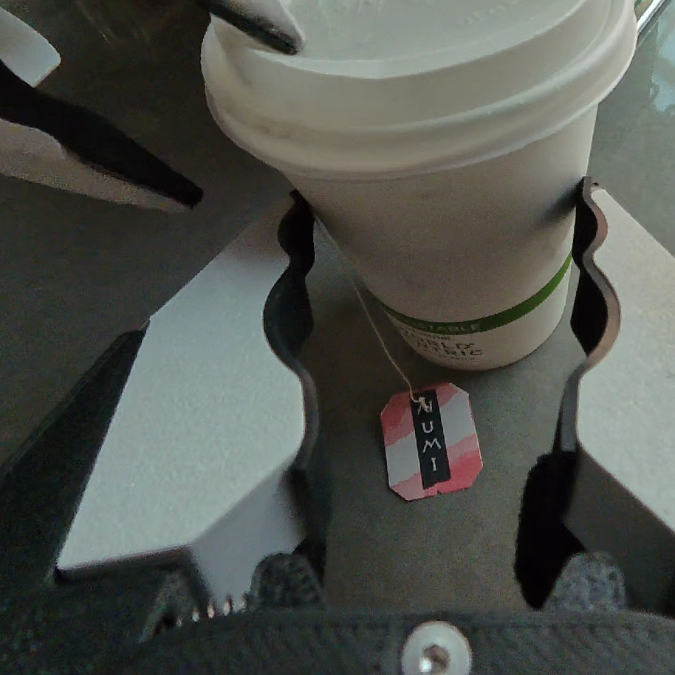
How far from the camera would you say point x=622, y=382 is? 7.7 cm.
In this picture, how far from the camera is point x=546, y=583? 15.7 cm.
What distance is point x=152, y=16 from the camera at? 38.4 cm.
